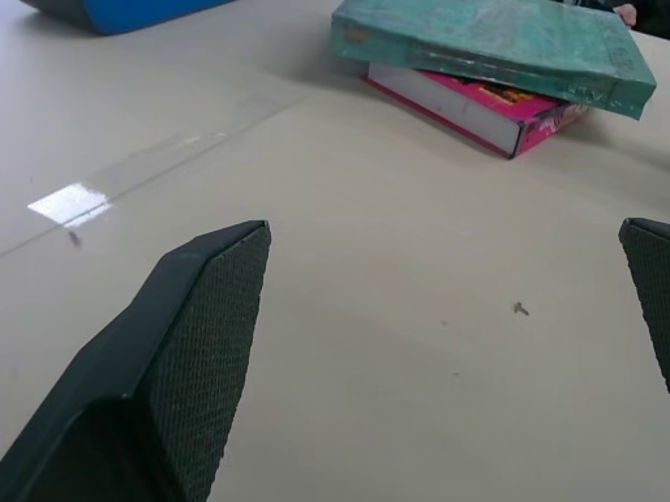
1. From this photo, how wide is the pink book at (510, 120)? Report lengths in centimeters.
Best guess: 3.9 cm.
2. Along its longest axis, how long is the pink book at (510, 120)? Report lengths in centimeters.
I'd guess 13.2 cm.
